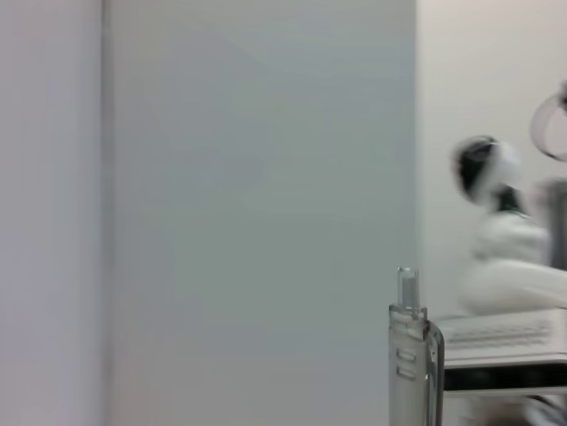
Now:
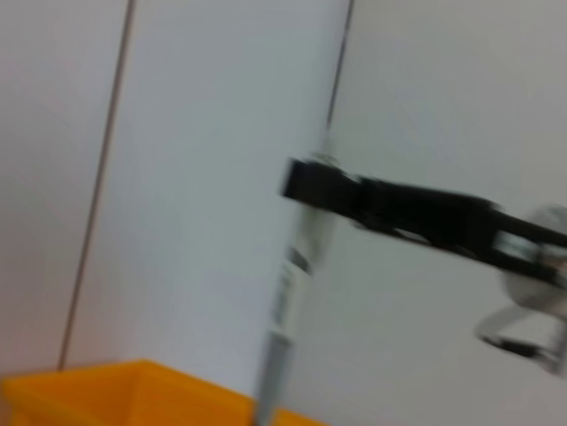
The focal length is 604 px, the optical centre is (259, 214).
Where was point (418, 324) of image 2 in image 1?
[221, 378]
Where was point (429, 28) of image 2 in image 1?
[189, 86]
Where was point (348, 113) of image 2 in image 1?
[123, 175]
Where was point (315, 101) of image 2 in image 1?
[86, 169]
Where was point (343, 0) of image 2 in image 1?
[99, 61]
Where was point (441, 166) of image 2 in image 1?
[221, 221]
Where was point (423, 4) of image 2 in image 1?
[180, 63]
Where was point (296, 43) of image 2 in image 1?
[54, 118]
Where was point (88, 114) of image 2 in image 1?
out of view
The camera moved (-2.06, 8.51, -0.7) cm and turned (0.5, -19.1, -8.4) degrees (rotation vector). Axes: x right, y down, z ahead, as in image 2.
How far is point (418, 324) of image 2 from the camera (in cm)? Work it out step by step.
In image 1: (221, 378)
Lens distortion: small
Corrected for the turn = (221, 378) rotated by (-0.5, 19.1, 8.4) degrees = (401, 396)
Shift in y = 396 - 324 = 72 px
Pixels from centre = 396 - 214 = 182 px
Depth = (focal length * move down - pixels from centre * move ahead) / shift = (604 * 8.51 - 182 * (-0.7)) / 72 = (5140.04 - (-127.4)) / 72 = 5267.44 / 72 = 73.2 cm
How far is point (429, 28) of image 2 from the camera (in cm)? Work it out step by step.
In image 1: (189, 86)
Lens distortion: small
Corrected for the turn = (189, 86) rotated by (-0.5, 19.1, 8.4) degrees = (412, 95)
Shift in y = 95 - 28 = 67 px
Pixels from centre = 95 - 214 = -119 px
Depth = (focal length * move down - pixels from centre * move ahead) / shift = (604 * 8.51 - (-119) * (-0.7)) / 67 = (5140.04 - 83.3) / 67 = 5056.74 / 67 = 75.5 cm
